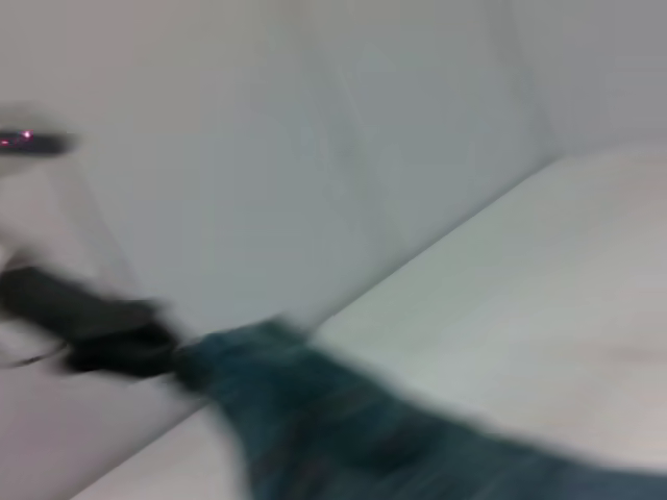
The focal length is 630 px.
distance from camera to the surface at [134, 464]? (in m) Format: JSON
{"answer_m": 0.790}
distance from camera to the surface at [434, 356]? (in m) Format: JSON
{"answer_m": 0.678}
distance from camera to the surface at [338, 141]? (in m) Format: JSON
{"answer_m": 0.953}
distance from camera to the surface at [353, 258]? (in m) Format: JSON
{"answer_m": 1.010}
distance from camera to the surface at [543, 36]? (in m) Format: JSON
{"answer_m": 1.011}
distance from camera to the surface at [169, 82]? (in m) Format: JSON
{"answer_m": 0.821}
